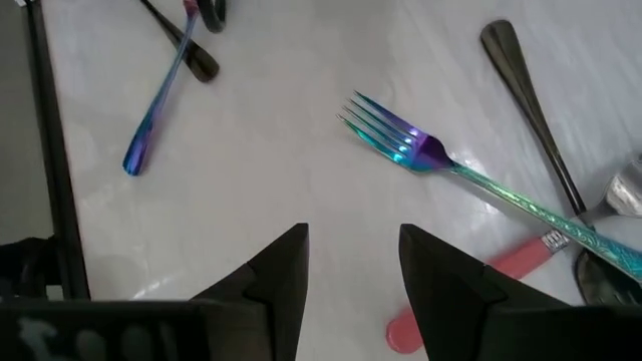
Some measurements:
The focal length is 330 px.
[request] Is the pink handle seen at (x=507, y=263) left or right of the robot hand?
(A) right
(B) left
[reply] A
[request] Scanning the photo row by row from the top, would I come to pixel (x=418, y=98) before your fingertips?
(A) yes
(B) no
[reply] A
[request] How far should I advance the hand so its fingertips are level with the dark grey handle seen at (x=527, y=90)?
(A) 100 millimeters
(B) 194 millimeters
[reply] A
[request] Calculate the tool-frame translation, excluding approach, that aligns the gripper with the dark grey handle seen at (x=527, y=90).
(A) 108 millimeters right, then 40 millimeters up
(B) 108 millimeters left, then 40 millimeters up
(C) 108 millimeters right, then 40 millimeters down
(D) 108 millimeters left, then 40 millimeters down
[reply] A
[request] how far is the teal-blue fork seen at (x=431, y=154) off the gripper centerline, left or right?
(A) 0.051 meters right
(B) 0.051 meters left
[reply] A
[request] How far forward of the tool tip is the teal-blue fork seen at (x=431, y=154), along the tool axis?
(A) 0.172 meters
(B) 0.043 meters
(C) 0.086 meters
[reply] C
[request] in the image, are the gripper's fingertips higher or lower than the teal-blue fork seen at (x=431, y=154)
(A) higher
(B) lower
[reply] B
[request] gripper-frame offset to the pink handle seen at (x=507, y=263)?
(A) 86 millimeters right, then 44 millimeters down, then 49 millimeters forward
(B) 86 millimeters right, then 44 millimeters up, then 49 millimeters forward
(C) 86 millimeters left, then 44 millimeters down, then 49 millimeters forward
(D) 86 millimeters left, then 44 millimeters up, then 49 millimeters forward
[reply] A
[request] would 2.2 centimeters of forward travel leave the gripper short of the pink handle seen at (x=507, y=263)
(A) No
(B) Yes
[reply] B
